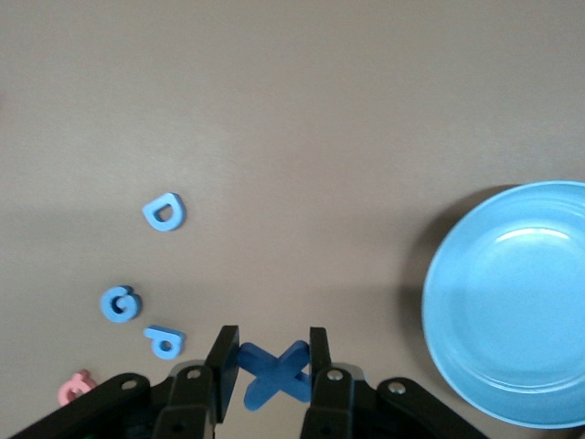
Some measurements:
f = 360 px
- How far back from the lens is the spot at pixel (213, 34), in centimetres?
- Around 27.8cm.
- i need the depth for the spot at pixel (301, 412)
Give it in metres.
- The depth is 0.293m.
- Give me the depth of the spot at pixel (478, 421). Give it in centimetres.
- About 30.7cm.
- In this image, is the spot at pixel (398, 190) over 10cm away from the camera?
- Yes
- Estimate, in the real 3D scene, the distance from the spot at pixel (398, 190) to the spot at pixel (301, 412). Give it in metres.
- Just about 0.199m.
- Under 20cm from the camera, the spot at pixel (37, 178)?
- No
